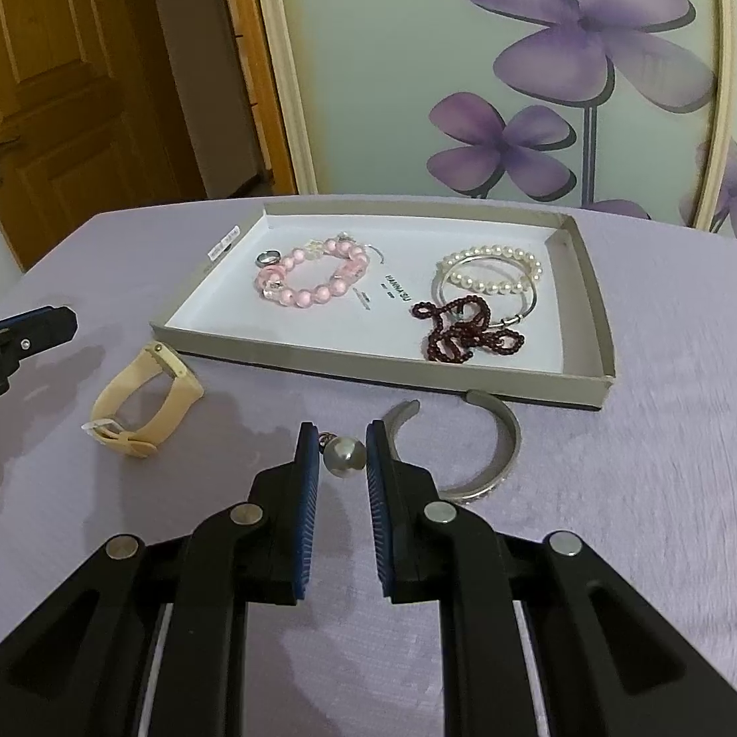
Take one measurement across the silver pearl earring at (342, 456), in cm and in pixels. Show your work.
Actual size ≈ 1.3 cm
Edge pixels: (342, 436), (342, 477)
Size in the image = 477 - 436 = 41 px
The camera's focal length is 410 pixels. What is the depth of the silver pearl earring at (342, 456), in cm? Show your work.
Depth = focal length * actual size / size in the image = 410 * 1.3 / 41 = 13.0 cm
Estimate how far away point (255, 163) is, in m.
2.559
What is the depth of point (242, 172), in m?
2.419
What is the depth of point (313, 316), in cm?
28.7
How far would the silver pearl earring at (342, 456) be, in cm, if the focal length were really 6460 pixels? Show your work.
Depth = focal length * actual size / size in the image = 6460 * 1.3 / 41 = 204.8 cm
